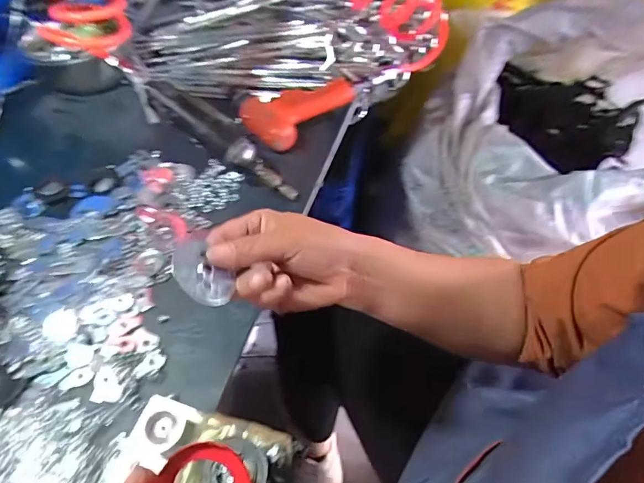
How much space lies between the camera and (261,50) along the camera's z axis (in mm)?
693

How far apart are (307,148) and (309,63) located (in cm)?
18.9

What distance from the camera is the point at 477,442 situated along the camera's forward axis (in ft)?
1.412

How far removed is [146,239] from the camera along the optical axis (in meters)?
0.464

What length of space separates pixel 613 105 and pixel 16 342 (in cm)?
101.5

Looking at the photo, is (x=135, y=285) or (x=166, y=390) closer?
(x=166, y=390)

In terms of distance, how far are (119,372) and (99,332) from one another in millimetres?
51

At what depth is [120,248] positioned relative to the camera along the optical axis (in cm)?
46.1

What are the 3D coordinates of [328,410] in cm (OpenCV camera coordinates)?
(0.8, 30.6, 79.2)

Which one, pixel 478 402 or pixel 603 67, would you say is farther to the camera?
pixel 603 67

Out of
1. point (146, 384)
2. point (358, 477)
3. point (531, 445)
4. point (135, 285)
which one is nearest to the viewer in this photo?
point (531, 445)

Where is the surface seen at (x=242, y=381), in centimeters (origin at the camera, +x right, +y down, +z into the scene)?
(-14.5, 25.4, 77.8)

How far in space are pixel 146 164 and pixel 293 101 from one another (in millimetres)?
210

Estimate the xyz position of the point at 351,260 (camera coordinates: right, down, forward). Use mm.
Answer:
(20, 14, 324)

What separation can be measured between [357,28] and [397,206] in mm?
308

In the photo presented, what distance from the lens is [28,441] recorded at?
1.079 ft

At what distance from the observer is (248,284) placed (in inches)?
11.17

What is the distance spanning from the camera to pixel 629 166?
863mm

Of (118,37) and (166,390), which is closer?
(166,390)

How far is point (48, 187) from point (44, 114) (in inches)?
7.18

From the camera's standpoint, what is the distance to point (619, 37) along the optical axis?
27.82 inches

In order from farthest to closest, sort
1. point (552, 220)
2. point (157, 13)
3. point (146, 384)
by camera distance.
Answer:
point (157, 13)
point (552, 220)
point (146, 384)

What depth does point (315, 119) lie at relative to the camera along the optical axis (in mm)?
587
